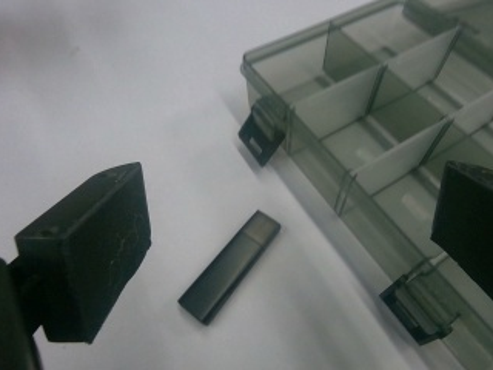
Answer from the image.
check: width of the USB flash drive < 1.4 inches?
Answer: Yes
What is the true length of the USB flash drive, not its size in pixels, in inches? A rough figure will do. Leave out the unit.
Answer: 2
